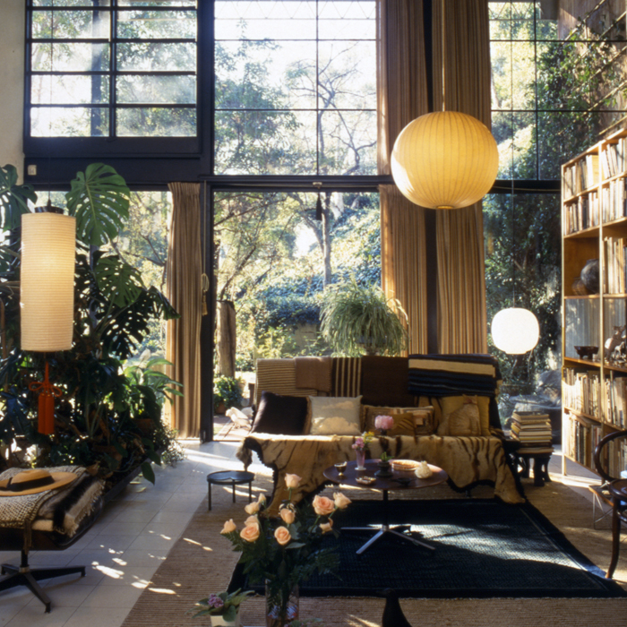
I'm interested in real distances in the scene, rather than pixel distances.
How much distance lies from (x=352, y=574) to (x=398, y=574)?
0.80 ft

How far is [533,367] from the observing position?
6631mm

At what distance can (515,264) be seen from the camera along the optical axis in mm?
6690

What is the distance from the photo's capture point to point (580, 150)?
662cm

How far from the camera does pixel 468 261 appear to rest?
6.62 meters

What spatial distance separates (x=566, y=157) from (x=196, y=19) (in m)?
4.13

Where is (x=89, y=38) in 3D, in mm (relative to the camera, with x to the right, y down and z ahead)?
(-2363, -2902, 6741)

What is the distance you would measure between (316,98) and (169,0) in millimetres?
1900

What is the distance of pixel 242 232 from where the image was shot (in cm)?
907

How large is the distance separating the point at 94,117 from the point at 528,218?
4.65m

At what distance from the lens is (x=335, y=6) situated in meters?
6.93

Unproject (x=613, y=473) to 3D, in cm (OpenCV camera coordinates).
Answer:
(215, 115, 474)

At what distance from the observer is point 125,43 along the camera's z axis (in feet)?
22.2

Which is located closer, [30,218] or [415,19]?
[30,218]

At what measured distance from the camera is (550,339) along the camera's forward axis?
6.66 metres

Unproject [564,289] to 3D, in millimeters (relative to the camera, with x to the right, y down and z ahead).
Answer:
(2147, -206, 5569)

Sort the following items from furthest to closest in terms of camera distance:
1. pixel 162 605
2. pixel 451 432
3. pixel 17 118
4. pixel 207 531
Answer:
pixel 17 118 > pixel 451 432 > pixel 207 531 > pixel 162 605

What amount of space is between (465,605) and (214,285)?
4408 millimetres

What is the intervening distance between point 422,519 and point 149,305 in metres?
2.55

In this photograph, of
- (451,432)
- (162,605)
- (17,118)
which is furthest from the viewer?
(17,118)

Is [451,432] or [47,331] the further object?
[451,432]

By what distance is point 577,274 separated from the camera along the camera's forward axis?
5.55 metres
